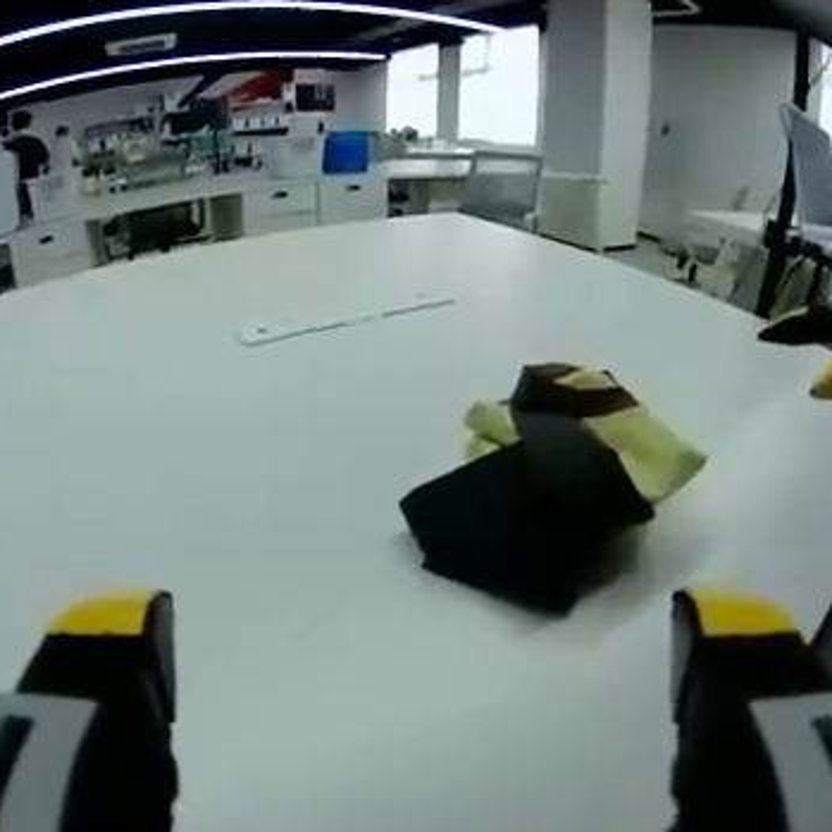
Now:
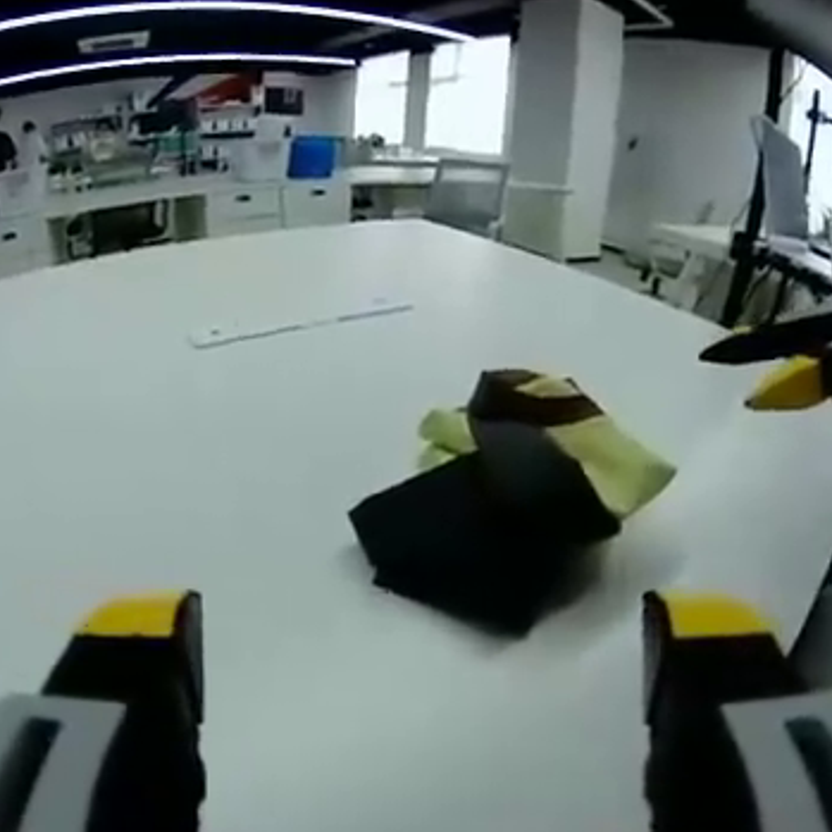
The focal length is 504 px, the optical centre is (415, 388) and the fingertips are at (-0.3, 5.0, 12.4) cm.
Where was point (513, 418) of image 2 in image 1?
[553, 410]
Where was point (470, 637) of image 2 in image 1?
[513, 617]
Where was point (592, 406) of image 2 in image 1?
[628, 397]
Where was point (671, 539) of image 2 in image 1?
[703, 524]
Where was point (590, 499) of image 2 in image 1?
[625, 486]
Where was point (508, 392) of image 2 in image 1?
[548, 385]
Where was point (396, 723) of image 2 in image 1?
[442, 699]
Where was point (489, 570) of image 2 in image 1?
[530, 555]
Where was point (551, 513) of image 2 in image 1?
[589, 500]
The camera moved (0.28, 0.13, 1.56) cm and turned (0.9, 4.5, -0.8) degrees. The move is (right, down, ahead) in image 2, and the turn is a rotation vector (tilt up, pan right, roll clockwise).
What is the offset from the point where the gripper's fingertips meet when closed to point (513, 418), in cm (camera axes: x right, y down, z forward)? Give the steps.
Same point in image 1: (553, 410)
Lens distortion: small
Corrected for the turn = (553, 410) rotated by (-0.9, -4.5, 0.8) degrees = (511, 419)
Parallax in x = 511 − 513 = -2 px, too small to triangulate
Depth by eye ≈ 29.3 cm
Right of the camera = (x − centre x) × depth ÷ focal length = (513 − 415) × 29.3 ÷ 504 = 5.7 cm
Down from the camera = (y − centre y) × depth ÷ focal length = (418 − 388) × 29.3 ÷ 504 = 1.7 cm
Offset = (right, down, depth) − fingertips = (5.7, 1.7, 29.3) − (-0.3, 5.0, 12.4) = (6.0, -3.3, 16.9) cm
Would the fingertips close on that exact spot? no
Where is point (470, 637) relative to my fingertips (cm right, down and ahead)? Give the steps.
Same point in image 1: (513, 617)
Lens distortion: too large to triangulate
Depth by eye ≈ 23.5 cm
Right of the camera ≈ 2.8 cm
Down from the camera ≈ 12.8 cm
Offset = (right, down, depth) − fingertips = (2.8, 12.8, 23.5) − (-0.3, 5.0, 12.4) = (3.1, 7.8, 11.1) cm
Would the fingertips close on that exact spot? no
